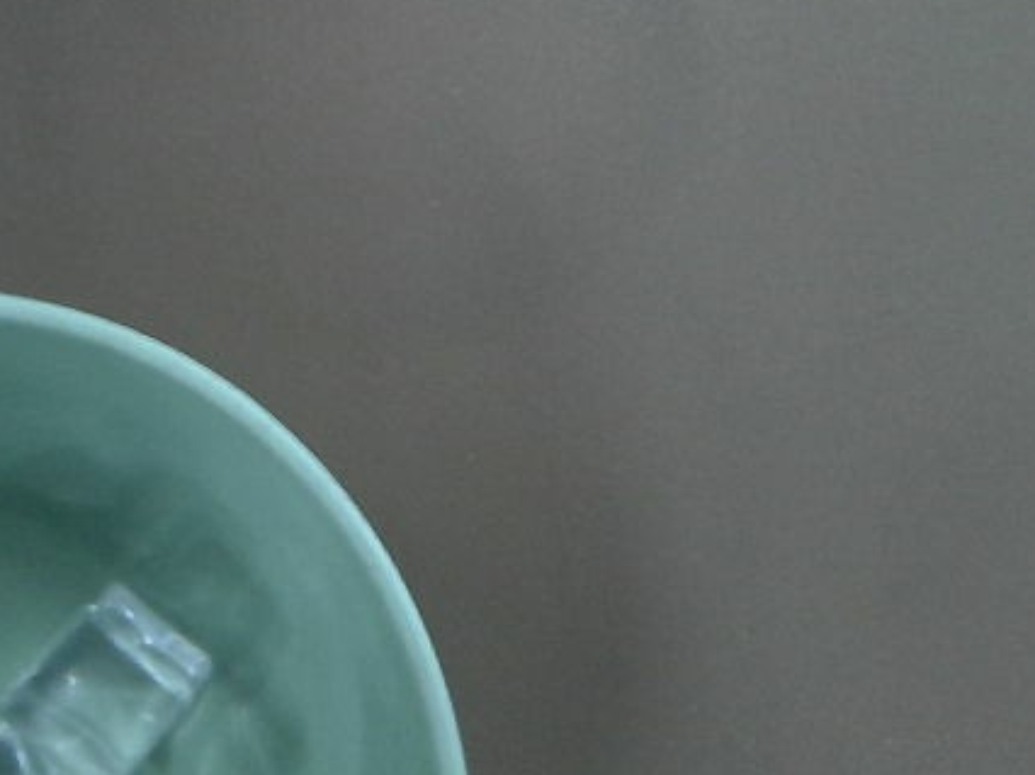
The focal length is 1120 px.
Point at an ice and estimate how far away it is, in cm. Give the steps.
Pixel: (117, 683)
Edges: (37, 772), (171, 624)
Apparent size = √((171 − 37)² + (772 − 624)²) = 200 px
Physical size ≈ 3.0 cm
Distance from the camera = focal length × physical size ÷ apparent size = 1120 × 3.0 ÷ 200 = 16.8 cm
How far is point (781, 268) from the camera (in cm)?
20.2
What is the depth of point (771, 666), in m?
0.188
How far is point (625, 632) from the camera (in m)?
0.189
